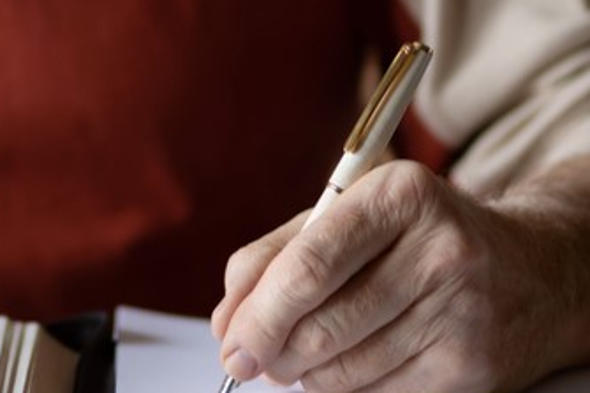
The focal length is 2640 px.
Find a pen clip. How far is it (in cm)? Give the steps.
Pixel: (384, 94)
Edges: (347, 152), (418, 43)
Span in the image = sqrt((418 - 347)^2 + (152 - 43)^2) = 130 px
Actual span ≈ 4.1 cm
Depth = focal length * actual span / span in the image = 2640 * 4.1 / 130 = 83.3 cm
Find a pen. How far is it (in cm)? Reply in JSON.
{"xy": [365, 141], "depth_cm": 83.8}
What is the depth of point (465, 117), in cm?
111.0
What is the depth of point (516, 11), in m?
1.088
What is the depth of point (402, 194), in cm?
81.1
